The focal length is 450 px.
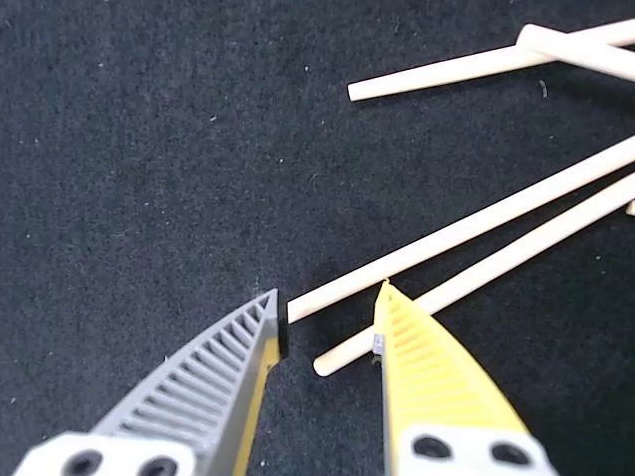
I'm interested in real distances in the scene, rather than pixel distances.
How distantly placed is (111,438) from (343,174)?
87 millimetres

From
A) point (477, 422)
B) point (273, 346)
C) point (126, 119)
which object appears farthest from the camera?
point (126, 119)

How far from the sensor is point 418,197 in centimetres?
12.8

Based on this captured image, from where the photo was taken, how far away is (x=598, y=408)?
0.122m

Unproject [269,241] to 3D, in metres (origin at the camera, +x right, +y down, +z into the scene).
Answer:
(-0.014, 0.001, 0.135)

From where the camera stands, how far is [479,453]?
6.4cm

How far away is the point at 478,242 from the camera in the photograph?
0.413 ft

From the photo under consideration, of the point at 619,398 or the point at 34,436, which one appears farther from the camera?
the point at 34,436

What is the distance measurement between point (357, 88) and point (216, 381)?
8.7 centimetres

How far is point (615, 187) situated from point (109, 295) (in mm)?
148

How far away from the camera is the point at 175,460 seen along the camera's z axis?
69 millimetres

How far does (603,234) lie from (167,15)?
0.140 meters

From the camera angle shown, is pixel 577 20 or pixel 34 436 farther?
pixel 34 436

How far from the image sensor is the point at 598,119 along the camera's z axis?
0.121 meters

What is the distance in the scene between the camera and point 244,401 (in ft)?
0.303

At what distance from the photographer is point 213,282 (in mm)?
137

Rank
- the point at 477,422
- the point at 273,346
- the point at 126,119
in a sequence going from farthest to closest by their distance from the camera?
the point at 126,119, the point at 273,346, the point at 477,422

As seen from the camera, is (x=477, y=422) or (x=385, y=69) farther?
(x=385, y=69)

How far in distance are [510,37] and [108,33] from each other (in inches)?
4.72

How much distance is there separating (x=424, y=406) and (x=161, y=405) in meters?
0.048

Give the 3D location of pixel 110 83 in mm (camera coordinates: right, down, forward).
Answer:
(-65, -49, 142)

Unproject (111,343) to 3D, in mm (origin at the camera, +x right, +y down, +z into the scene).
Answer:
(-65, 33, 143)

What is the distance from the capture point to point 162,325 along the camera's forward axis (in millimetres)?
140
